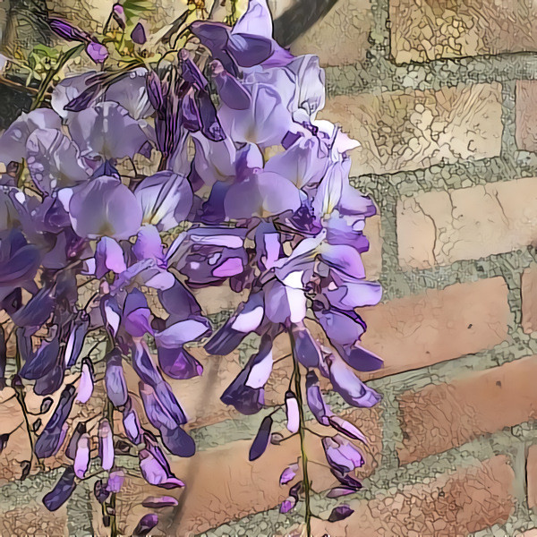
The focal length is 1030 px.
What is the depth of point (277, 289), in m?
0.682
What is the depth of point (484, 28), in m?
0.912
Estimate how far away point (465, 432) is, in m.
0.992
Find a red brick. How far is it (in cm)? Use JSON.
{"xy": [419, 125], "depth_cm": 90.7}
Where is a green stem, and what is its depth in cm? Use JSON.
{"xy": [302, 440], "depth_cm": 75.9}
